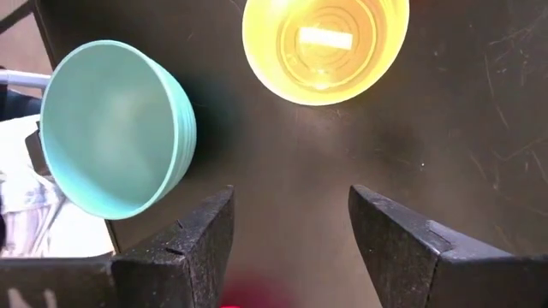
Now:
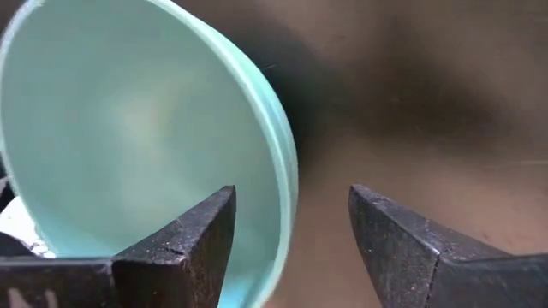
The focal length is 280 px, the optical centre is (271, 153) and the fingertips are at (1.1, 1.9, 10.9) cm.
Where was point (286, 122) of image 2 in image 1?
[192, 134]
